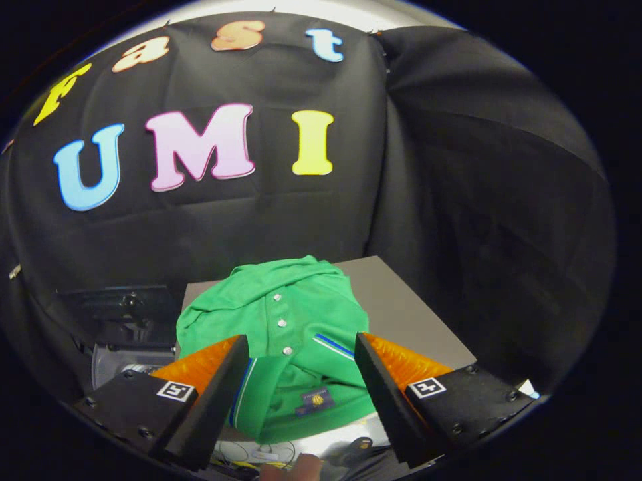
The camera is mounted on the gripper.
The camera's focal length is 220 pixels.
**Which of the two, the spot at pixel (259, 98) or the spot at pixel (292, 280), is further from the camera?
[A] the spot at pixel (292, 280) [B] the spot at pixel (259, 98)**
B

**Which one is more distant from the lens: the grey worktop at (404, 314) or the green shirt at (277, 335)?
[A] the grey worktop [B] the green shirt**
A

**Let me check the distance from the green shirt at (277, 335) to the grey worktop at (404, 314).
[A] 198 millimeters [B] 93 millimeters**
A

**Quick sanity check: the spot at pixel (375, 166) more than 2000 millimeters out from the camera?
[A] Yes [B] No**
B

**Which is more close to camera, the spot at pixel (412, 334) or the spot at pixel (459, 220)?
[A] the spot at pixel (459, 220) [B] the spot at pixel (412, 334)**
B

**Measure how far the spot at pixel (388, 273) and the spot at pixel (259, 98) are from each other.
[A] 1337 millimeters [B] 710 millimeters**
B

**In this picture, how far from the camera is the spot at pixel (172, 281)?
[A] 1334 millimeters [B] 675 millimeters [C] 2639 millimeters [D] 5219 millimeters**
B

